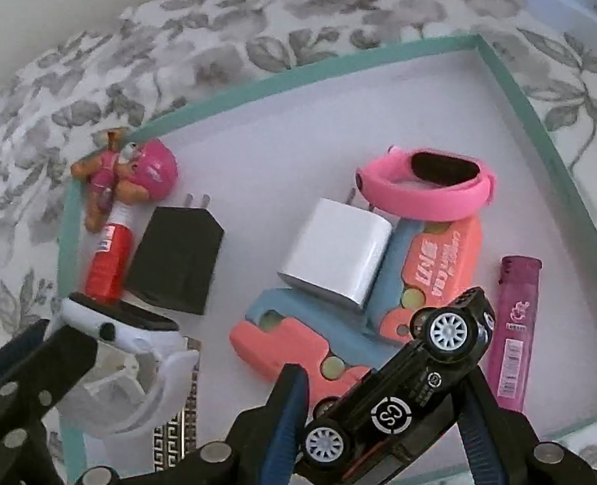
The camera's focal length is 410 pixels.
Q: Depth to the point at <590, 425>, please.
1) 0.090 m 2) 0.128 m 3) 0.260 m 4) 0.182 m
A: 2)
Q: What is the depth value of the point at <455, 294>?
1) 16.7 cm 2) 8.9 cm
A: 1)
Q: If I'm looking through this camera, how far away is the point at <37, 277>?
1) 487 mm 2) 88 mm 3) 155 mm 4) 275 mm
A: 4)
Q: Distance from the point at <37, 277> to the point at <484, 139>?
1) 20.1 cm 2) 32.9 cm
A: 2)
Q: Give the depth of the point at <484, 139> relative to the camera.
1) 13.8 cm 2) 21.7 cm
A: 2)
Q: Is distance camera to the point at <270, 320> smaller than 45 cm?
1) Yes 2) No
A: 1)
